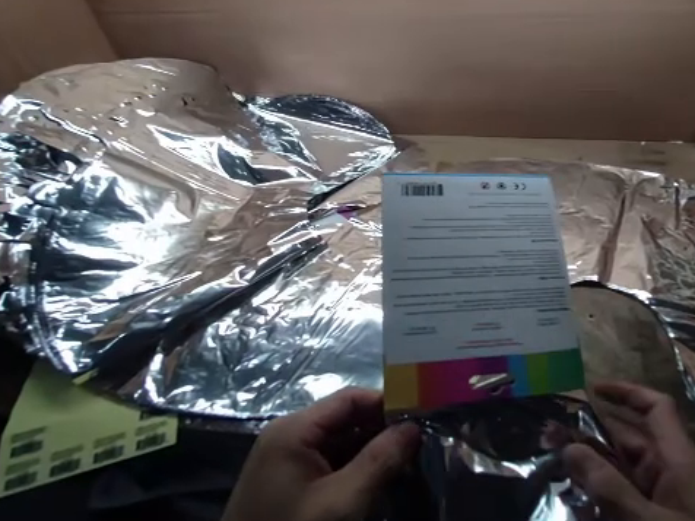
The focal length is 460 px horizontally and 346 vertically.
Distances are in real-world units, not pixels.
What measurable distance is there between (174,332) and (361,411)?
0.928 feet

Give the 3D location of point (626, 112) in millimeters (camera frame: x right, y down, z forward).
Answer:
(455, -305, 633)

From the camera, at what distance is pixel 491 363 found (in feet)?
1.073

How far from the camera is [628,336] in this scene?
0.453 m

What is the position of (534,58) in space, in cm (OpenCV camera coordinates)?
(28.3, -40.1, 59.4)

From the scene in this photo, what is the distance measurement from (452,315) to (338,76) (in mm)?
593

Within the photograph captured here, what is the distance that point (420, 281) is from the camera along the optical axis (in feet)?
1.069

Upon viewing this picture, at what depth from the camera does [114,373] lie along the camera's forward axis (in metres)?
0.526

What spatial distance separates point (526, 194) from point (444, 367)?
0.554ft

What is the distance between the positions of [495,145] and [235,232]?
0.433 metres

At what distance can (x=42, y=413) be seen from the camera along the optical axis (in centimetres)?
52.1

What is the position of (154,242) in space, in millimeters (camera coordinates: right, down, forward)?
(-214, -35, 596)

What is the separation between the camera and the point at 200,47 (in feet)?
2.316

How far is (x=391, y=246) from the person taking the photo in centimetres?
32.9

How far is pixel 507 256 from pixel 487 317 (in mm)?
55

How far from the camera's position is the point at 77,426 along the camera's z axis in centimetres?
50.5

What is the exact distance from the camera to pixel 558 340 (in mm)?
330

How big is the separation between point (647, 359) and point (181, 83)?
758 millimetres
